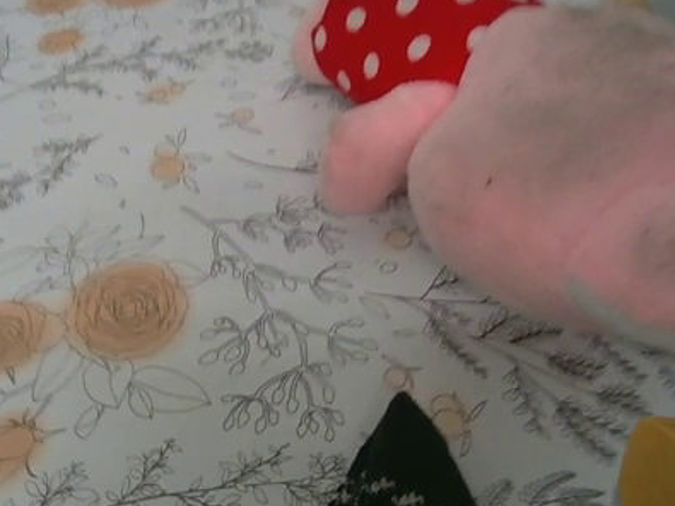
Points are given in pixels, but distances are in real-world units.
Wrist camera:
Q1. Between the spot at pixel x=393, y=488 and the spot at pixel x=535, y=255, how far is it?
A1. approx 6.9 cm

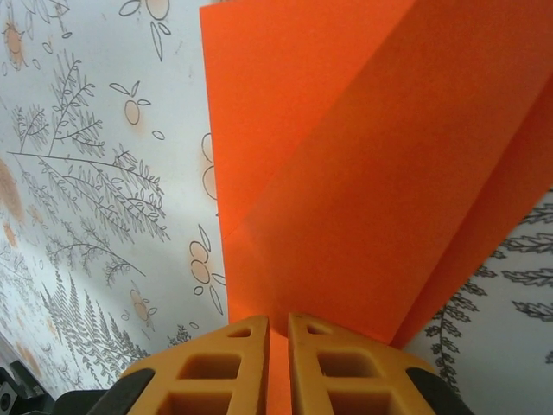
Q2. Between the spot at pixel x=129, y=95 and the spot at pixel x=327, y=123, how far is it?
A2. approx 7.5 cm

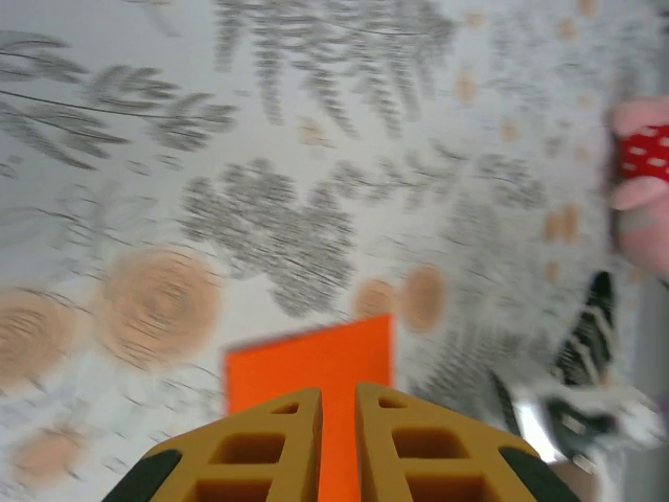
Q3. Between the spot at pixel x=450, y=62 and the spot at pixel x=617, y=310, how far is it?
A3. approx 40.8 cm

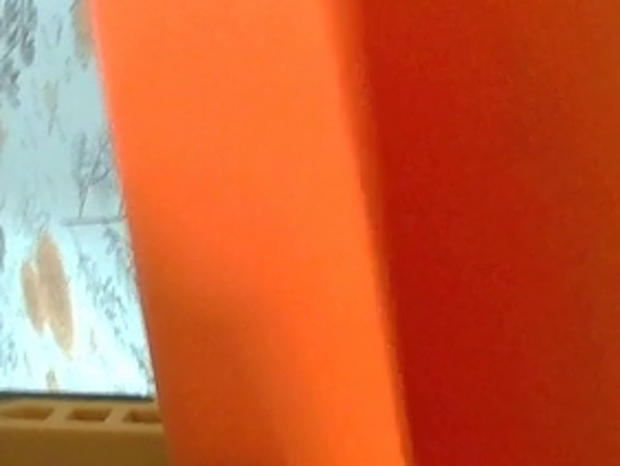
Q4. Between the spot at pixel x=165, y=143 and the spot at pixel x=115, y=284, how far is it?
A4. approx 13.2 cm

